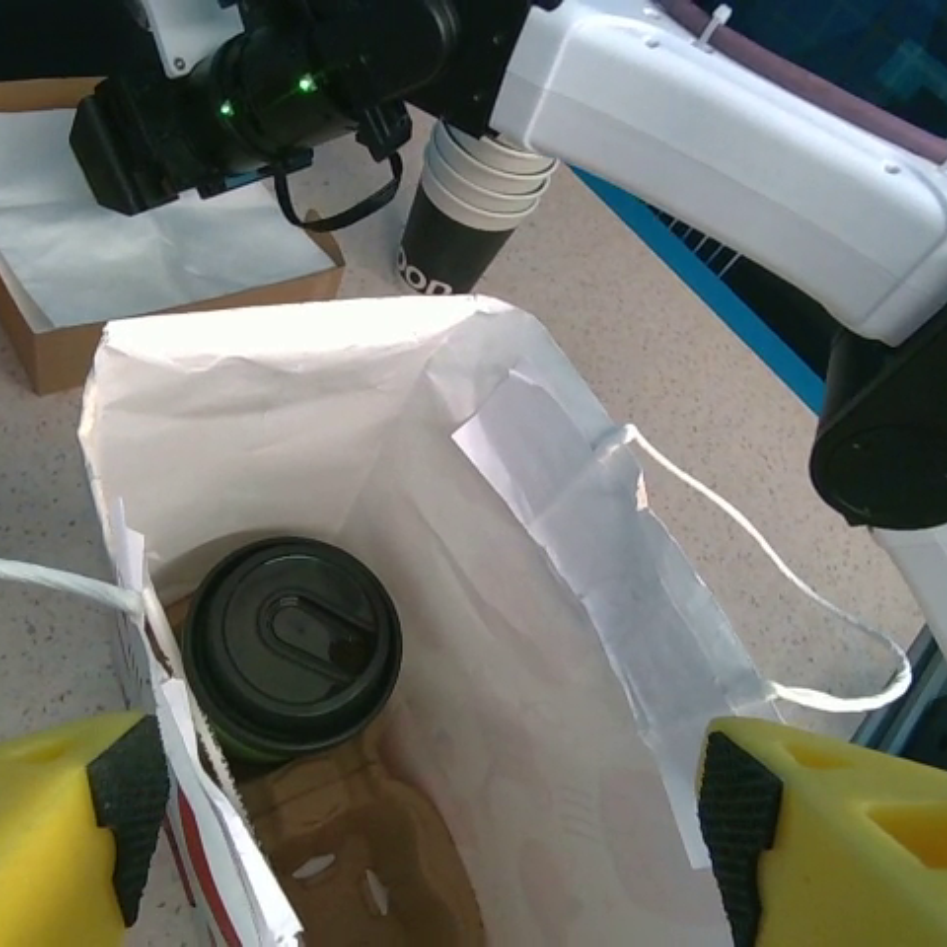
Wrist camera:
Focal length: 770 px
After a vertical cut through the gripper's center, which piece, left or right, should I keep to hold on to the takeout coffee?
A: right B: left
B
Which vertical edge of the picture, left or right, is furthest from the takeout coffee?
A: left B: right
B
